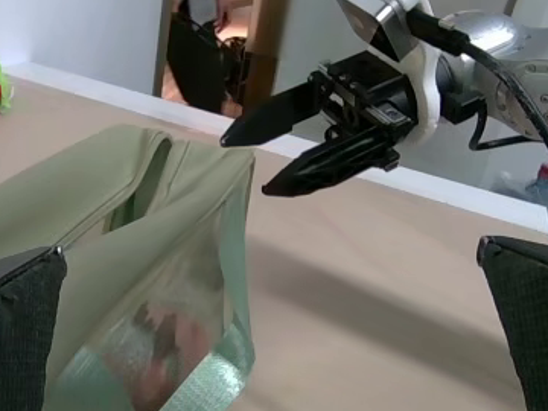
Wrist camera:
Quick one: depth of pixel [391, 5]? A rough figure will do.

About 32 centimetres

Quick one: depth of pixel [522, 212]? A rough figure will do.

About 77 centimetres

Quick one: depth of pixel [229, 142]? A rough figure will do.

About 39 centimetres

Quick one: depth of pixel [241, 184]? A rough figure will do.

About 27 centimetres

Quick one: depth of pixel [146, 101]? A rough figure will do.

About 87 centimetres

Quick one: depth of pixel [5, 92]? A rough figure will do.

About 73 centimetres

